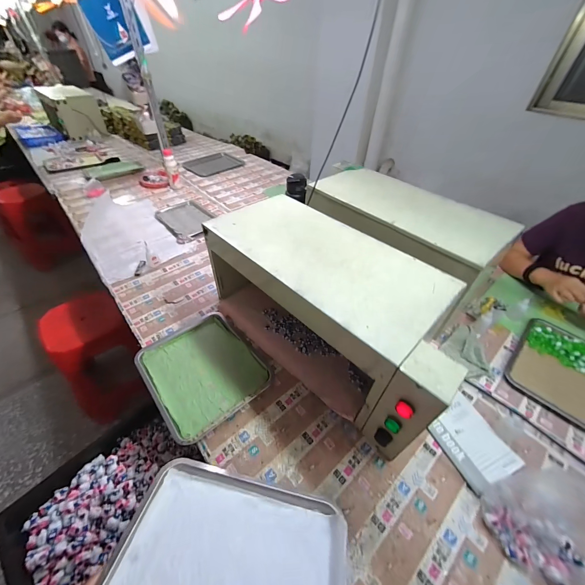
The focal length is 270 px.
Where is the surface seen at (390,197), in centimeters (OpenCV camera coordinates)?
(30.0, -29.0, 81.8)

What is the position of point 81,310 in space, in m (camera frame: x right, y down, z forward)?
(-0.863, 0.073, 1.093)

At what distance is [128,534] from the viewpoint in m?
0.414

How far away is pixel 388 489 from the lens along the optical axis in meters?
0.520

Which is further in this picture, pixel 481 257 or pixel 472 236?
pixel 472 236

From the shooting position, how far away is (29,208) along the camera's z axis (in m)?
1.787

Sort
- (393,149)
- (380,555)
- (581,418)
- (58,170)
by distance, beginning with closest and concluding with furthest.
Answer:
(380,555) → (581,418) → (58,170) → (393,149)

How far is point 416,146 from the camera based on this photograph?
1803 mm

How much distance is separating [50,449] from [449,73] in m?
2.771

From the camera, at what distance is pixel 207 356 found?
0.726 metres

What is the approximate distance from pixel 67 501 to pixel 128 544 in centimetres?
35.0

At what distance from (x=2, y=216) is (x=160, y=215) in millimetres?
1446

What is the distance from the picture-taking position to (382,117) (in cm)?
176.7

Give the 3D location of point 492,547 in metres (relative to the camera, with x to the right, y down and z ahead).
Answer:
(0.344, 0.439, 0.459)

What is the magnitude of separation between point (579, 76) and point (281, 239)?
5.063ft

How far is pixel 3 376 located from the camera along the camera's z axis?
1461 millimetres

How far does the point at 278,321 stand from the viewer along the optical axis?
799mm

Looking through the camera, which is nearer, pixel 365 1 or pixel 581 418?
pixel 581 418

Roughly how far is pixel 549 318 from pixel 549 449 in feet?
1.189

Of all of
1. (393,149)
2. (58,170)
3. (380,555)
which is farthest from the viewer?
(393,149)

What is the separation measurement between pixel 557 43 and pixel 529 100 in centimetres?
19.9

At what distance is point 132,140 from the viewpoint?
188.6cm

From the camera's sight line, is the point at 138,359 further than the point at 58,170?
No
